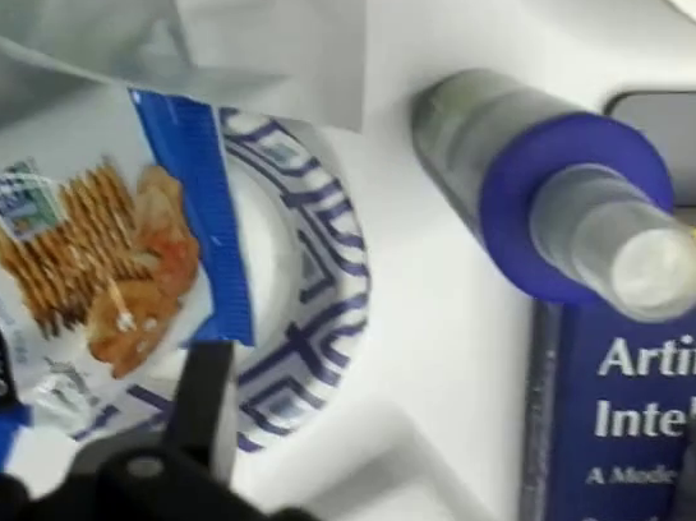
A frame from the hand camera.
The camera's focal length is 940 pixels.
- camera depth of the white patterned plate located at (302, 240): 35.8 cm.
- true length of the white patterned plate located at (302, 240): 11.0 cm.
